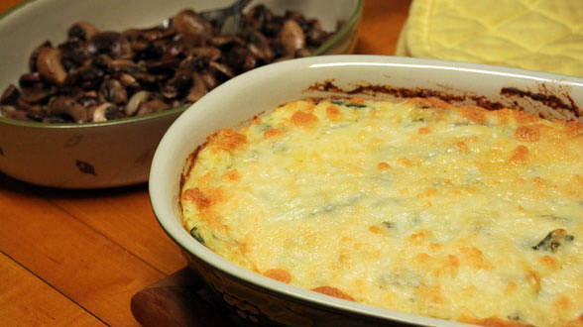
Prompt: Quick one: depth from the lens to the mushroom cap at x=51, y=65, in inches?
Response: approximately 27 in

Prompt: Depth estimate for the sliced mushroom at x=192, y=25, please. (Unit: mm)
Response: approximately 723 mm

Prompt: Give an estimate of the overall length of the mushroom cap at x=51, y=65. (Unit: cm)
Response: approximately 3 cm

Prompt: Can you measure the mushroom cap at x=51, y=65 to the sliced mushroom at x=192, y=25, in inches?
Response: approximately 4 in

